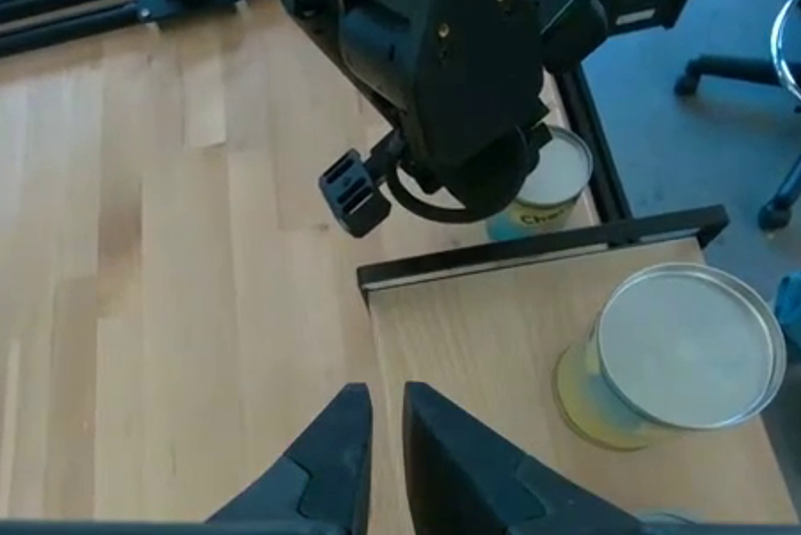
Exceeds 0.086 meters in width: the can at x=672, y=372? no
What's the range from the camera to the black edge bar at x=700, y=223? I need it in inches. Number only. 12.5
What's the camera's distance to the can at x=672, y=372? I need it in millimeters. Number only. 228
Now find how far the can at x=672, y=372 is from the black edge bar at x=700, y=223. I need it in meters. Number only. 0.136
